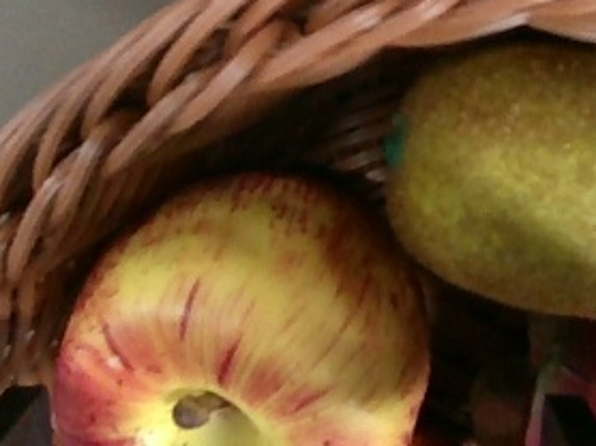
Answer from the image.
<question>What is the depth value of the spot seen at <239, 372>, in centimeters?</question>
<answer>14.1</answer>
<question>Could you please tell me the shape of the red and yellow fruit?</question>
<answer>Roughly round</answer>
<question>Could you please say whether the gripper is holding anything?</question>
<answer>The gripper does not appear to be holding anything.</answer>
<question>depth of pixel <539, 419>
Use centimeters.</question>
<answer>15.7</answer>
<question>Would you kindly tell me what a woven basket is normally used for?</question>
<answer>It is normally used for holding or carrying things.</answer>
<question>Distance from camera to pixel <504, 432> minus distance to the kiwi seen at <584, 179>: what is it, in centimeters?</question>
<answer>6.6</answer>
